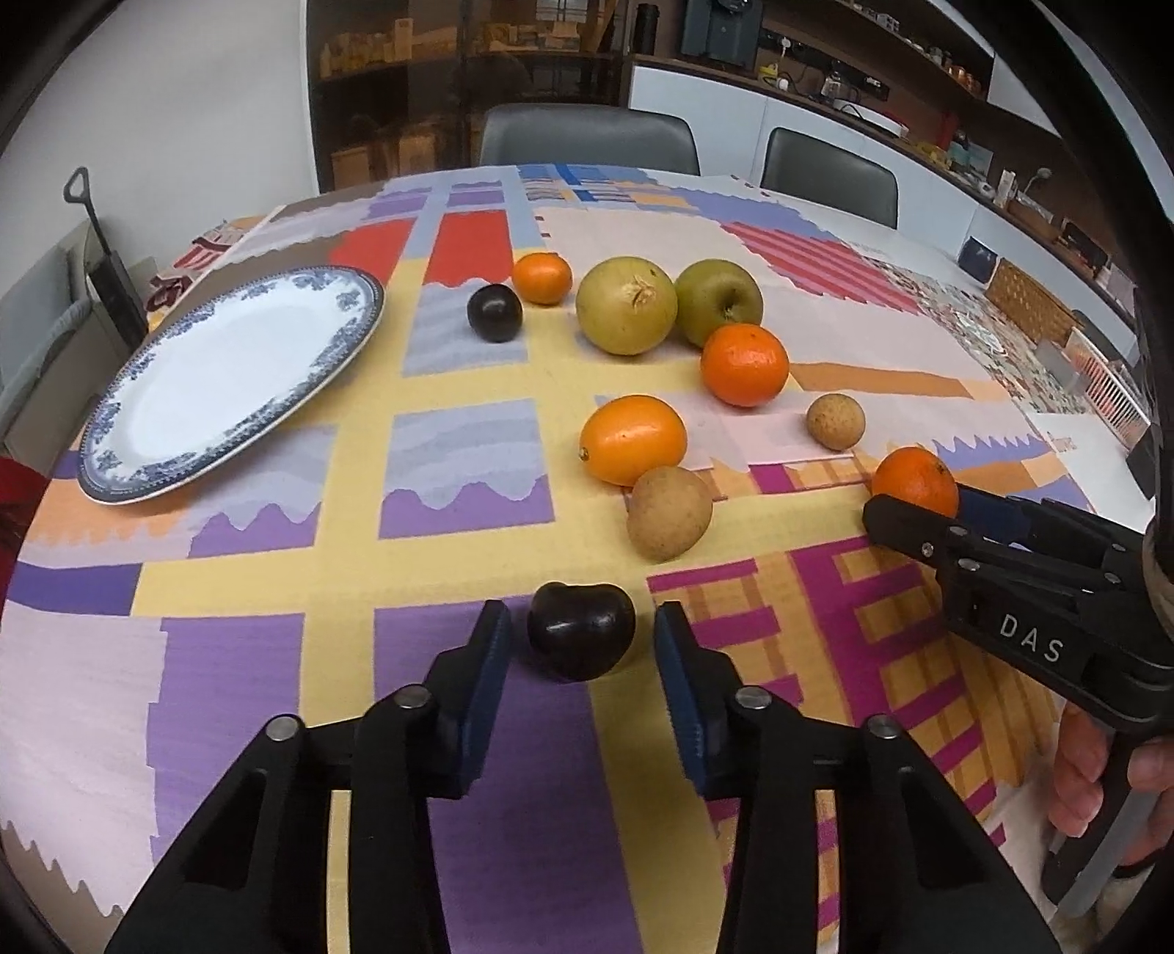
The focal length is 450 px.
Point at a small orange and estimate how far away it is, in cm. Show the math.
Position in the image: (633, 435)
Edges: (583, 461), (678, 416)
Size in the image = √((678 − 583)² + (461 − 416)²) = 105 px
Actual size ≈ 3.6 cm
Distance = focal length × actual size / size in the image = 450 × 3.6 / 105 = 15.4 cm
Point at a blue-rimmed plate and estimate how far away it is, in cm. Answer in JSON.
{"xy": [221, 376], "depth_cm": 19.1}
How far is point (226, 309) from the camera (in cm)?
23.2
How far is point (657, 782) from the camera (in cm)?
10.3
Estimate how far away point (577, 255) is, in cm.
29.6
